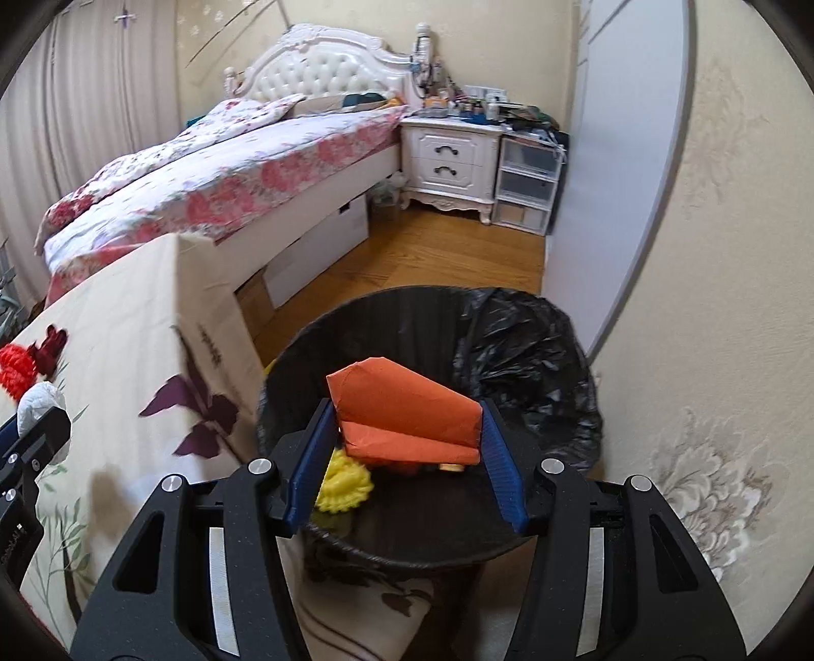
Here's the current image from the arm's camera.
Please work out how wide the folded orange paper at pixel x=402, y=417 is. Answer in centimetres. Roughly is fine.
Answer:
~4cm
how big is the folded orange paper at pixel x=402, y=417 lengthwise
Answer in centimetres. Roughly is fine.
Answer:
~5cm
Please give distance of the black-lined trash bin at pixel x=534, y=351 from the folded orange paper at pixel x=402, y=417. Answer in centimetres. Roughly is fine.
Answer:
~21cm
